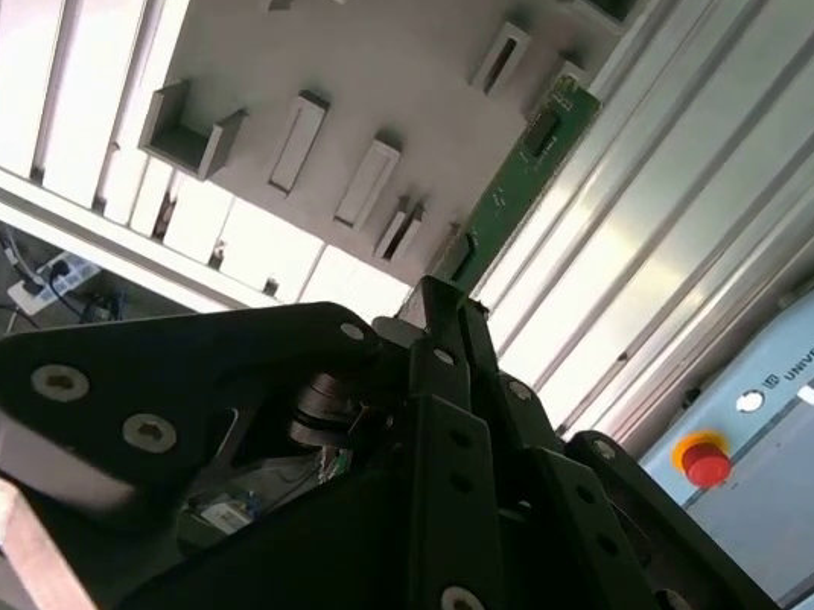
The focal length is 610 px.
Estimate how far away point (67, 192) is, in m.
0.379
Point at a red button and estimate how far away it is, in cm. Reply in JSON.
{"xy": [706, 467], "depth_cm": 39.5}
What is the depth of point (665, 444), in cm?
41.5
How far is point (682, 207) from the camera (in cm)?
36.7
